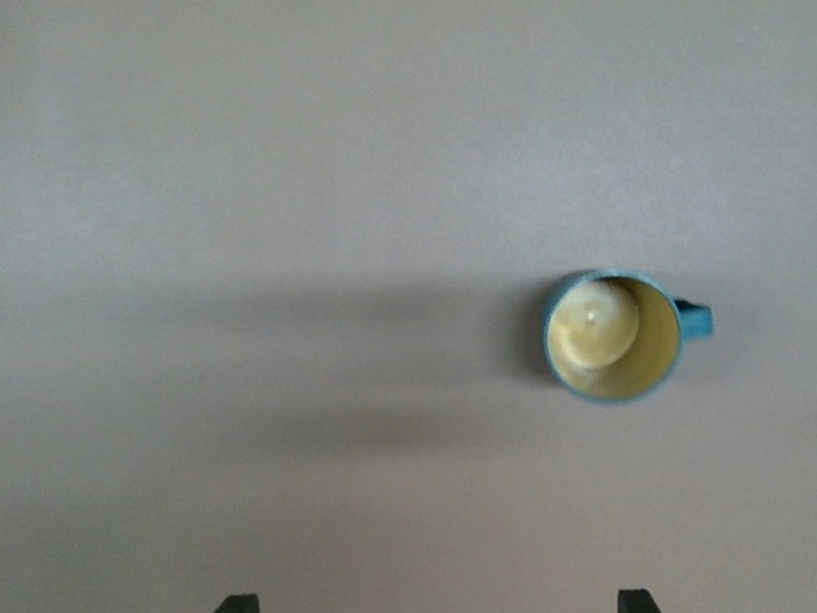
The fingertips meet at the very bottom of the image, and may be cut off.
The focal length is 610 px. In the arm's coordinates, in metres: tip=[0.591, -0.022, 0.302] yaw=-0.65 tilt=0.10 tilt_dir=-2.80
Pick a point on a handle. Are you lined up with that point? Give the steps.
Handle: pixel (695, 314)
Spot straight below the gripper: (486, 374)
Gap right in the picture ≈ 0.141 m
Gap up in the picture ≈ 0.051 m
Picture right, in the arm's axes = (cos(yaw), sin(yaw)) = (cos(-0.65), sin(-0.65)) = (0.796, -0.605)
Picture up, in the arm's axes = (-sin(yaw), cos(yaw)) = (0.605, 0.796)
Move = gap right · picture right + gap up · picture up = 0.141 · (0.796, -0.605) + 0.051 · (0.605, 0.796) = (0.143, -0.045) m
Goal = tip + move = (0.591, -0.022) + (0.143, -0.045) = (0.734, -0.067) m
Distance to move = √(0.143² + (-0.045)²) = 0.150 m
Lined up (within 0.02 m)? 0.150 ≥ 0.02, so no
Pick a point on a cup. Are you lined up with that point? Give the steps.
Cup: pixel (615, 330)
Spot straight below the gripper: (486, 374)
Gap right in the picture ≈ 0.097 m
Gap up in the picture ≈ 0.035 m
Picture right, in the arm's axes = (cos(yaw), sin(yaw)) = (cos(-0.65), sin(-0.65)) = (0.796, -0.605)
Picture up, in the arm's axes = (-sin(yaw), cos(yaw)) = (0.605, 0.796)
Move = gap right · picture right + gap up · picture up = 0.097 · (0.796, -0.605) + 0.035 · (0.605, 0.796) = (0.098, -0.031) m
Goal = tip + move = (0.591, -0.022) + (0.098, -0.031) = (0.689, -0.053) m
Distance to move = √(0.098² + (-0.031)²) = 0.103 m
Lined up (within 0.02 m)? 0.103 ≥ 0.02, so no
